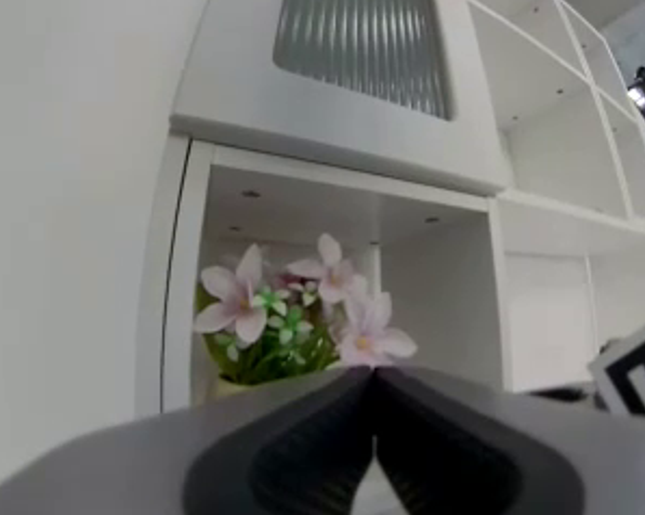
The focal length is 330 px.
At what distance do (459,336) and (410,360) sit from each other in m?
0.098

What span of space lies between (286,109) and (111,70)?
13.55 inches

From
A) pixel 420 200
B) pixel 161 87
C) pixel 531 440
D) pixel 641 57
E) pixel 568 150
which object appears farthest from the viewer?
pixel 641 57

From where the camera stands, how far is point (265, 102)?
20.7 centimetres

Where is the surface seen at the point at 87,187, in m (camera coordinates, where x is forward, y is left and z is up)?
(0.345, 0.281, 0.074)

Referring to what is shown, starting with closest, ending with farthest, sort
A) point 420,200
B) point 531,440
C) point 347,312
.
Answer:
point 531,440, point 347,312, point 420,200

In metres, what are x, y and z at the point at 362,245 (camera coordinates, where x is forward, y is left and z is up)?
(0.455, -0.056, 0.016)

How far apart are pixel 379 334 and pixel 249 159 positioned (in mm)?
158

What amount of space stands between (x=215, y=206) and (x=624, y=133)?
0.980m

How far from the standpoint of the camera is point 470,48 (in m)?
0.304

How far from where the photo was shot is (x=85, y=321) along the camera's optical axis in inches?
13.03

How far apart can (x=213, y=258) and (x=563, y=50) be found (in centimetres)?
81.9

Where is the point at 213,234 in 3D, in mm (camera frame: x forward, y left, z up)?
(388, 132, 25)

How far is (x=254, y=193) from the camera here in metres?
0.260

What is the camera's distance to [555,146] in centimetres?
56.7

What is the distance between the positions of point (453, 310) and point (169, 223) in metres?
0.282

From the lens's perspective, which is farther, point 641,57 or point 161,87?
point 641,57

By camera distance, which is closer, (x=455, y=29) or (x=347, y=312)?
(x=347, y=312)

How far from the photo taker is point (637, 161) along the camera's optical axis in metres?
0.582

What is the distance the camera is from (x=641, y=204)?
582 mm

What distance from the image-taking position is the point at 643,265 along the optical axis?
1.978 ft

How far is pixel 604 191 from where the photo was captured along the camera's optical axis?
0.471m
